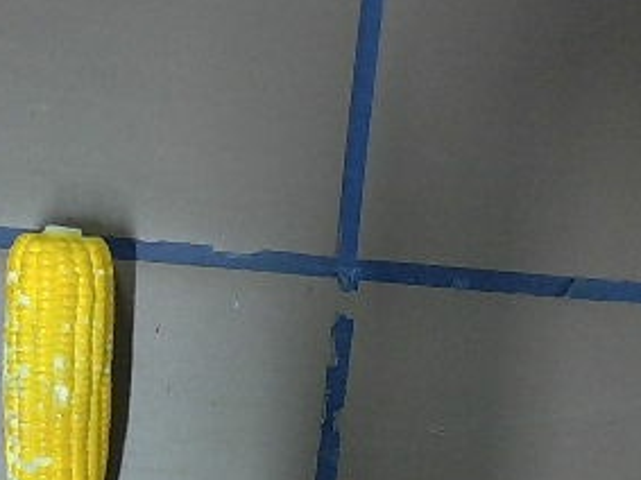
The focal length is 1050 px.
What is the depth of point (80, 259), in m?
0.46
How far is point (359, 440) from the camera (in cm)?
49.7
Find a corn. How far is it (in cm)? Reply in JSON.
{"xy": [62, 275], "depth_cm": 46.1}
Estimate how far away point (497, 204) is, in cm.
47.8
